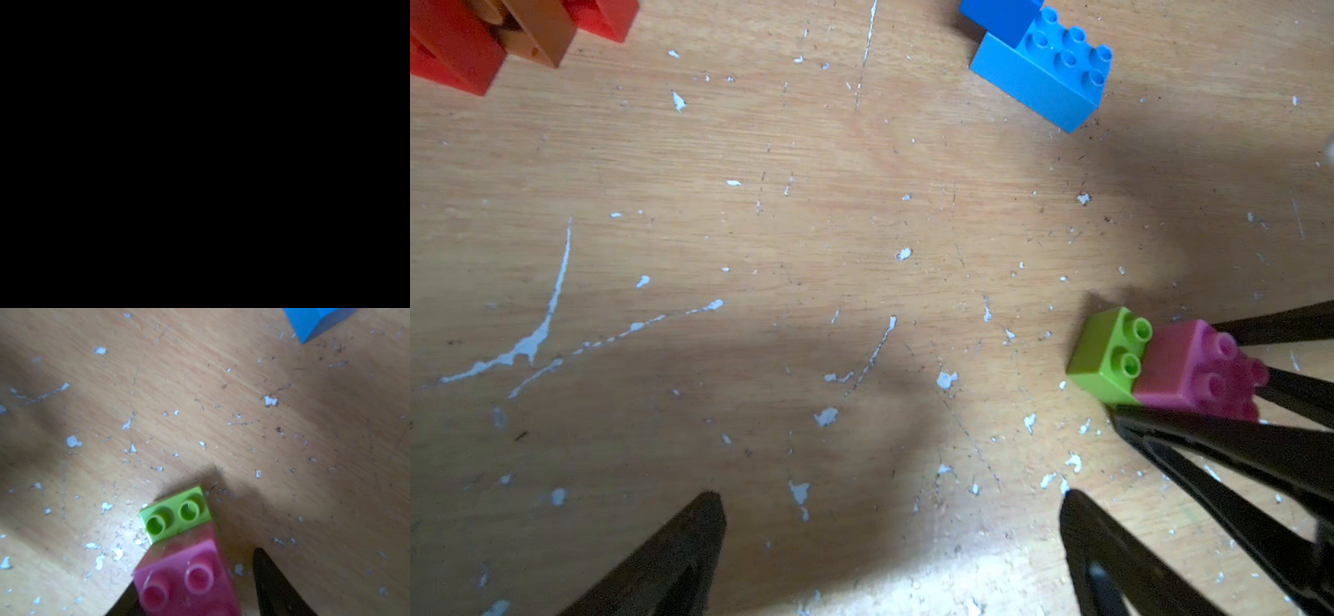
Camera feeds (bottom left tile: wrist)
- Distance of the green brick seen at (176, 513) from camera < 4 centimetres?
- no
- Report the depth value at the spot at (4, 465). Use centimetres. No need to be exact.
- about 10 centimetres
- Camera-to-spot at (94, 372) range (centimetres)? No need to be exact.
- about 10 centimetres
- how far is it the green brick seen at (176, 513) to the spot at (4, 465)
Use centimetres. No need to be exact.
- about 11 centimetres
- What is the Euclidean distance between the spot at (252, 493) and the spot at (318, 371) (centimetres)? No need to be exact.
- about 7 centimetres
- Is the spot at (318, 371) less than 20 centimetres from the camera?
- yes
